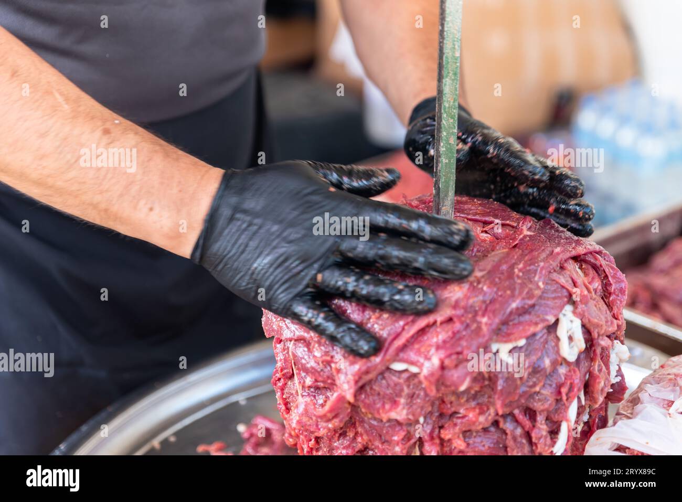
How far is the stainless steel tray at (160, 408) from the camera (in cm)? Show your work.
Edge pixels: (53, 453), (274, 359)
Real size ~ 22.7 cm
Apparent size = sqrt((274 - 53)**2 + (453 - 359)**2) = 240 px
Focal length ~ 1100 px
Distance from the camera = focal length * real size / apparent size = 1100 * 22.7 / 240 = 104.0 cm
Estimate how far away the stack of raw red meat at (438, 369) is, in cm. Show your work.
Edge pixels: (262, 326), (624, 326)
Real size ~ 25.9 cm
Apparent size = 624 - 262 = 362 px
Distance from the camera = focal length * real size / apparent size = 1100 * 25.9 / 362 = 78.7 cm
